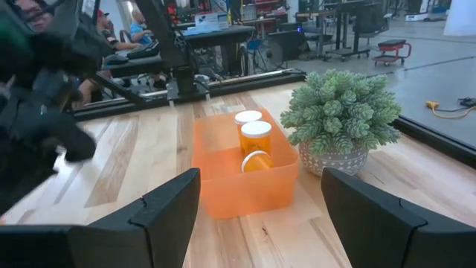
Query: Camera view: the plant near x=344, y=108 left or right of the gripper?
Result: right
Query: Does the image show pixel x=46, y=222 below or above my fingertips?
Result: Below
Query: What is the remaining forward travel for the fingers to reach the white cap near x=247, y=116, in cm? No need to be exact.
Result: 29
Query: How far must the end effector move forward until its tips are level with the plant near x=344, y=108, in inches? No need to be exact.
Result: 7
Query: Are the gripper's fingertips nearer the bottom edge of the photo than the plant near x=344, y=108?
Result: Yes
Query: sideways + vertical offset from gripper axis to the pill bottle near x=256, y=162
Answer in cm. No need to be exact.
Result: right 1 / down 9
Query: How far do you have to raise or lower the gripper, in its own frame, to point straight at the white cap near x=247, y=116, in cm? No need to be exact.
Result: down 5
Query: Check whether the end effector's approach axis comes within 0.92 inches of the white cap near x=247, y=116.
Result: No
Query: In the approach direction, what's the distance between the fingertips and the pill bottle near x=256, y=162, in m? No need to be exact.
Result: 0.19
